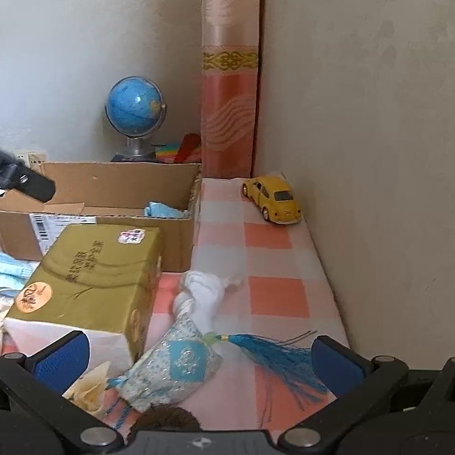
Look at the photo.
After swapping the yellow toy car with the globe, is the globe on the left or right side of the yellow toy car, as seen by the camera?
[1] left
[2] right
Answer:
[2] right
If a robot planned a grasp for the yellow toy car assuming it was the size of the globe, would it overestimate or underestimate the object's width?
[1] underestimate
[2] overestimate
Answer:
[2] overestimate
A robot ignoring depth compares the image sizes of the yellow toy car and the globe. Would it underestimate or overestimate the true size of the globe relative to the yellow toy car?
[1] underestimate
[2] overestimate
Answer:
[1] underestimate
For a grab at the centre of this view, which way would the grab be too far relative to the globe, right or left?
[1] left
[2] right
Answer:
[2] right
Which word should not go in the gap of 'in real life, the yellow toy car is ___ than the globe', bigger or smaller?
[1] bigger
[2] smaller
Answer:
[1] bigger
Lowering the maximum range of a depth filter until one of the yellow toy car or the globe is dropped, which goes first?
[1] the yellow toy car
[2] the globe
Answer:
[2] the globe
